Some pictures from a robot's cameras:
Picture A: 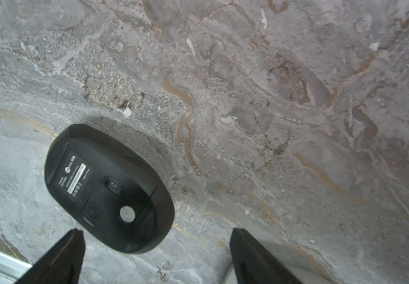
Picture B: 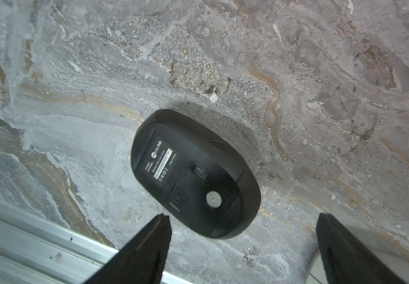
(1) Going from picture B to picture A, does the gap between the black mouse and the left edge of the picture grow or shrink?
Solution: shrink
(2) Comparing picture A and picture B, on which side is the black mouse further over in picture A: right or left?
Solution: left
